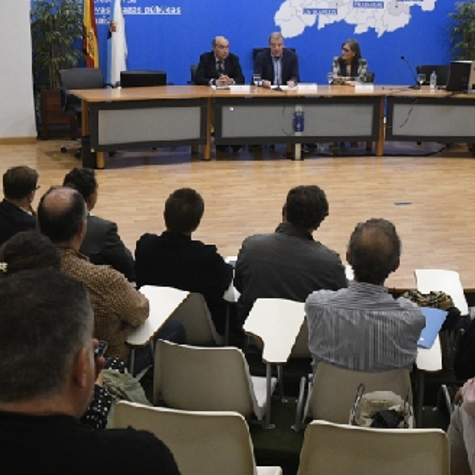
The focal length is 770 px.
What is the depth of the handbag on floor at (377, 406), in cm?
236.7
